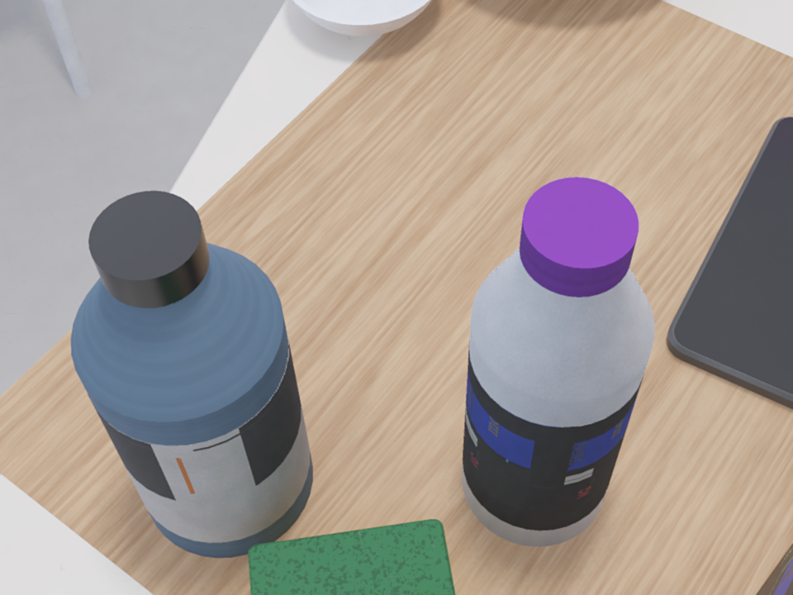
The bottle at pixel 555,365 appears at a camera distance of 0.31 m.
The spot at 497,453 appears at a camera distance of 0.35 m.
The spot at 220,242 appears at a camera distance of 0.48 m.
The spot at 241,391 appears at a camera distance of 0.32 m.
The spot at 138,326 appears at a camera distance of 0.30 m.
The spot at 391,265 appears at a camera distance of 0.47 m.
